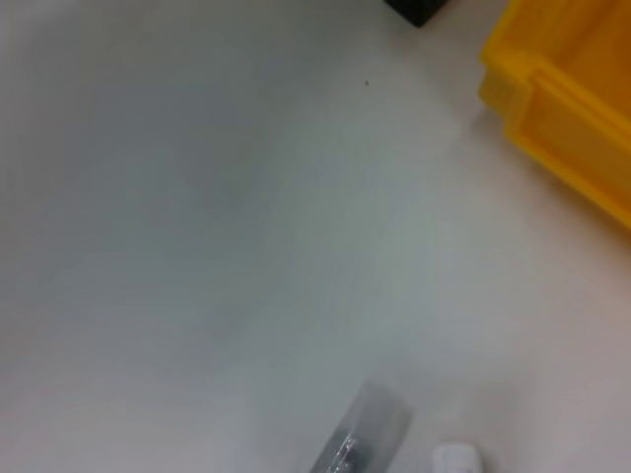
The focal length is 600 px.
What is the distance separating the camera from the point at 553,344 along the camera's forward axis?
0.660 ft

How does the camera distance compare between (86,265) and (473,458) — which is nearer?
(473,458)

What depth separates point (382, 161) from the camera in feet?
0.714

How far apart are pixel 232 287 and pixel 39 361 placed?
0.072 meters

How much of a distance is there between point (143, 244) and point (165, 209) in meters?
0.015

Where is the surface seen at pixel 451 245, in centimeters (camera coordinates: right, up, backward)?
(4.5, -0.3, -21.0)

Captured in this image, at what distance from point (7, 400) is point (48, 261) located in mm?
50

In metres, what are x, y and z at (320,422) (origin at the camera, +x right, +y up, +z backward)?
(0.000, -0.062, -0.201)

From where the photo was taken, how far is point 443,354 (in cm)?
20.3

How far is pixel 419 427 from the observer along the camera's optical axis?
19.9 cm

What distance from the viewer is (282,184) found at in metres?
0.219

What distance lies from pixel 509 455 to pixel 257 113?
148 mm

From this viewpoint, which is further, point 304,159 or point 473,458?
point 304,159

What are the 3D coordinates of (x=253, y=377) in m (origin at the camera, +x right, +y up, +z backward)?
(-0.023, -0.048, -0.205)

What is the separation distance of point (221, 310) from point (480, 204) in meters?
0.099

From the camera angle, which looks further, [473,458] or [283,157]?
[283,157]

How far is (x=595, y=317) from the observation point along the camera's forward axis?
202 millimetres

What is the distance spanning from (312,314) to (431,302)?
42 mm

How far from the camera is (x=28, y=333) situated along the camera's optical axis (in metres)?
0.214

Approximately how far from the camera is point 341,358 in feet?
0.672

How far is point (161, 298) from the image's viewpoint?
21.3 cm
